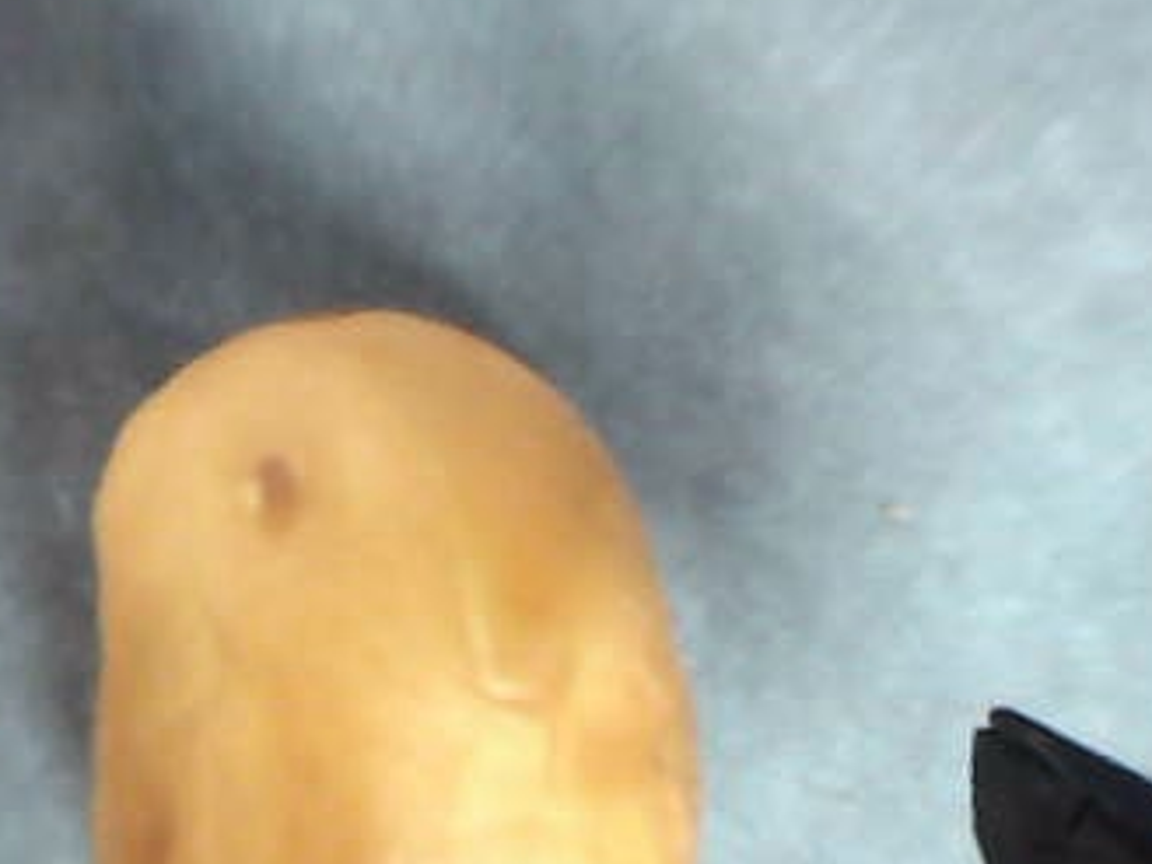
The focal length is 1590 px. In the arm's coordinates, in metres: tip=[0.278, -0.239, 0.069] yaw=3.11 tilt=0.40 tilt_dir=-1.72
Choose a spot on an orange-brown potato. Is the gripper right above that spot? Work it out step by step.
Orange-brown potato: pixel (390, 781)
Spot straight below the gripper: (441, 770)
Gap right in the picture: about -0.005 m
Gap up in the picture: about -0.001 m
Picture right, in the arm's axes = (cos(yaw), sin(yaw)) = (cos(3.11), sin(3.11)) = (-1.000, 0.032)
Picture up, in the arm's axes = (-sin(yaw), cos(yaw)) = (-0.032, -1.000)
Move = gap right * picture right + gap up * picture up = -0.005 * (-1.000, 0.032) + (-0.001) * (-0.032, -1.000) = (0.005, 0.001) m
New position = tip + move = (0.278, -0.239) + (0.005, 0.001) = (0.283, -0.238) m
Distance to move = sqrt(0.005^2 + 0.001^2) = 0.005 m
Lined up (within 0.02 m)? 0.005 < 0.02, so yes
